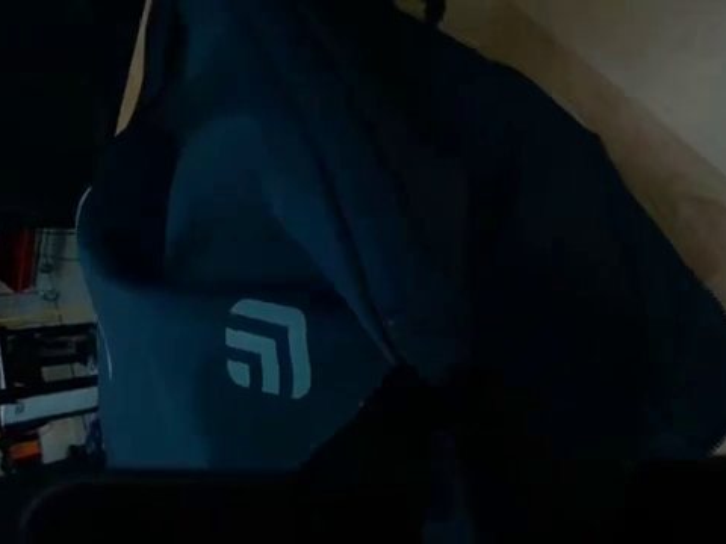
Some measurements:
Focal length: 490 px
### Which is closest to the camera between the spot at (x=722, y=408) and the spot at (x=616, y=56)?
The spot at (x=722, y=408), it seems.

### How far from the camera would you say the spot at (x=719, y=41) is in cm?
I'd estimate 18.6 centimetres.

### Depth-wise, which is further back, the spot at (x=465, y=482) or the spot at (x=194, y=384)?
The spot at (x=194, y=384) is the farther one.

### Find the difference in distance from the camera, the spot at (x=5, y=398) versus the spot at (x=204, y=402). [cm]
Depth difference is 277.2 centimetres.

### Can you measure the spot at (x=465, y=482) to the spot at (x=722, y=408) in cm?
I get 14.6 centimetres.

